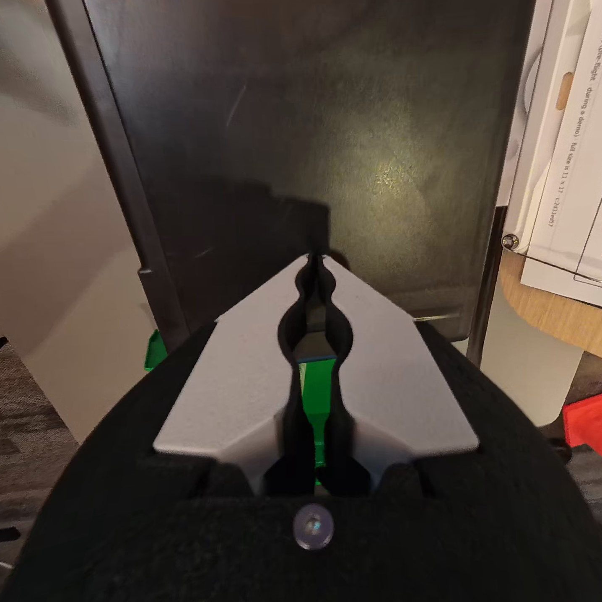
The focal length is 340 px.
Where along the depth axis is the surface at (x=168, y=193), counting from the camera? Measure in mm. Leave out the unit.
136
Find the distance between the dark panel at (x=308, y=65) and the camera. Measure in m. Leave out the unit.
0.116
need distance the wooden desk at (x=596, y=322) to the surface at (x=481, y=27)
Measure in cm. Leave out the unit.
22.0
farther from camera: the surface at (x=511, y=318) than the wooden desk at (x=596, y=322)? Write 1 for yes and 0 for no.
1
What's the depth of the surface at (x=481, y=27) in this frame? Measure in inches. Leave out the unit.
4.4
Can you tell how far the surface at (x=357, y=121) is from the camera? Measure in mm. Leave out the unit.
125
